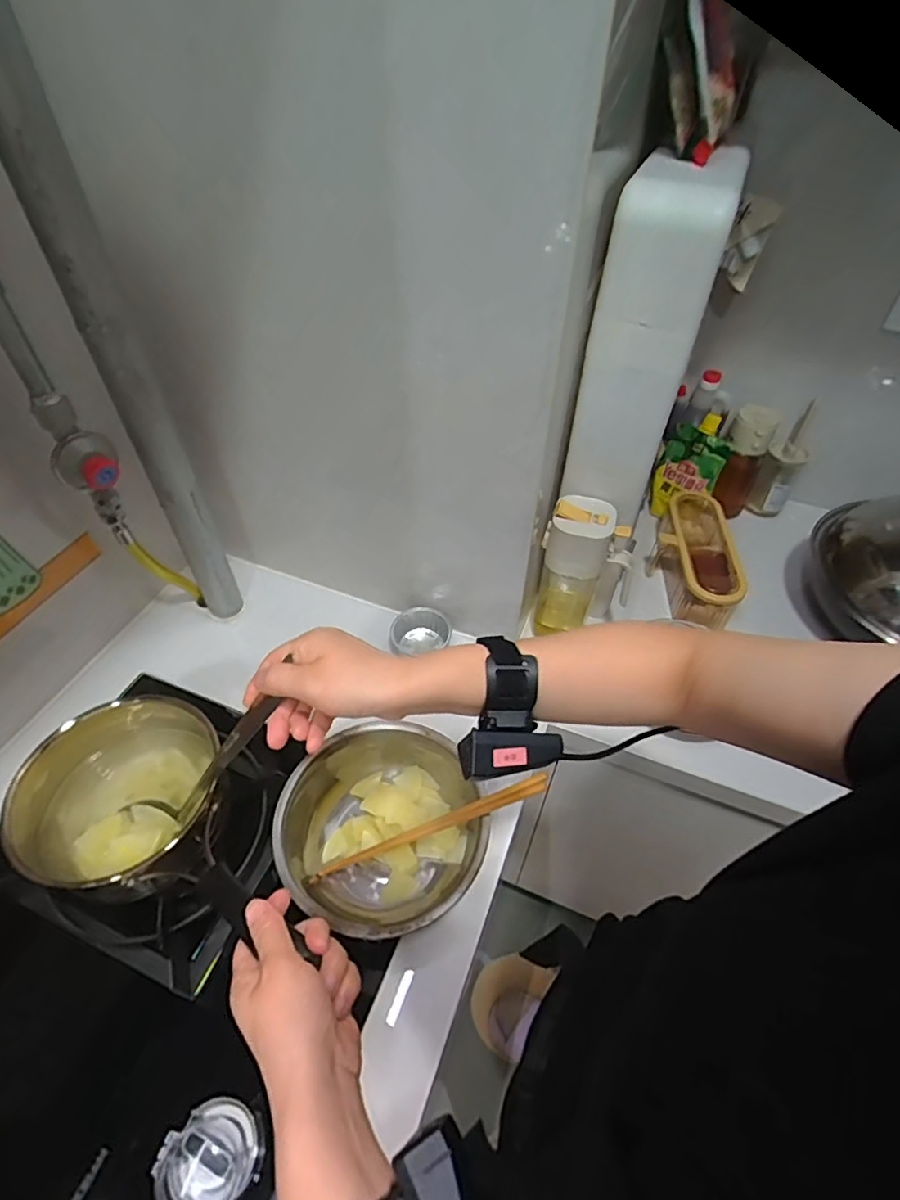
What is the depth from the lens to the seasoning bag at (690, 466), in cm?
94.1
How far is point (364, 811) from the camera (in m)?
0.540
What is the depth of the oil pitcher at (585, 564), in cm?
74.2
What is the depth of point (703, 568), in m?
0.822
